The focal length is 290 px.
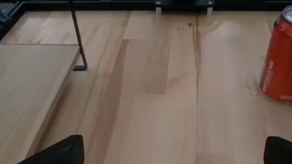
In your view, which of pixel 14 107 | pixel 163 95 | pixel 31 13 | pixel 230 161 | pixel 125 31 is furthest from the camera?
pixel 31 13

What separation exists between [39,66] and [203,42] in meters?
0.290

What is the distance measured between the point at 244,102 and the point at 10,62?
1.168 feet

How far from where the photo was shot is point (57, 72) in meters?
0.426

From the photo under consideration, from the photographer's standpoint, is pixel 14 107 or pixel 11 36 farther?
pixel 11 36

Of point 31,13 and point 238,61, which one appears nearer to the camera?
point 238,61

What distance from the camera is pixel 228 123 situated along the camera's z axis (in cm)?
39.4

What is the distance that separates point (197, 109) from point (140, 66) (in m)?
0.135

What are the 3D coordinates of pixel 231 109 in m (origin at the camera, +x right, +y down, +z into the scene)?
(0.122, 0.039, 0.413)

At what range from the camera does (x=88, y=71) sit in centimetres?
50.0

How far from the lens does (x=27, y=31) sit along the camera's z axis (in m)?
0.614

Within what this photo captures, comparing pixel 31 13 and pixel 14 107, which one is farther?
pixel 31 13

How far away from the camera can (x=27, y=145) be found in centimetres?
32.7

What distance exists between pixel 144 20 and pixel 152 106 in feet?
0.846

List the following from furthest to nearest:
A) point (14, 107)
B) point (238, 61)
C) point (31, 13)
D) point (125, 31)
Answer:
1. point (31, 13)
2. point (125, 31)
3. point (238, 61)
4. point (14, 107)

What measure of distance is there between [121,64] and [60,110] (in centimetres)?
13.5

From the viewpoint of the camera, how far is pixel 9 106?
14.81 inches

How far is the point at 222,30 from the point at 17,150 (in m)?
0.425

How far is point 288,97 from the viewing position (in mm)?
402

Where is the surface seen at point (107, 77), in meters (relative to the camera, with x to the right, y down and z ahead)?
(-0.063, -0.007, 0.484)

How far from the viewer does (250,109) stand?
0.411 metres

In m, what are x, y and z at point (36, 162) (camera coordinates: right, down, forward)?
(-0.030, 0.022, 0.080)

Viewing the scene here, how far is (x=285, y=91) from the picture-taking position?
1.305ft
